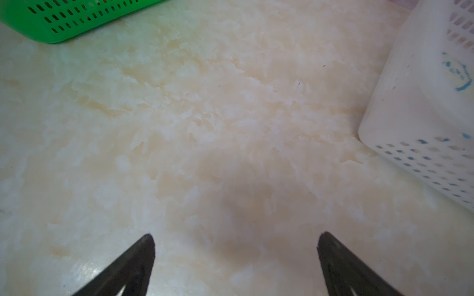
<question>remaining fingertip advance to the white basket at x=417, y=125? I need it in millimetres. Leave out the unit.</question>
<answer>51</answer>
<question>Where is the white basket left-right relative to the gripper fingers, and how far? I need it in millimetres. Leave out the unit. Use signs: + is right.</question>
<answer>134</answer>
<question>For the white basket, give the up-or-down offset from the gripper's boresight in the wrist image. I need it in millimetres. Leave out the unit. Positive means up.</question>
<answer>47</answer>
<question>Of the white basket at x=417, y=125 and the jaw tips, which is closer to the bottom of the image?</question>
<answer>the jaw tips</answer>
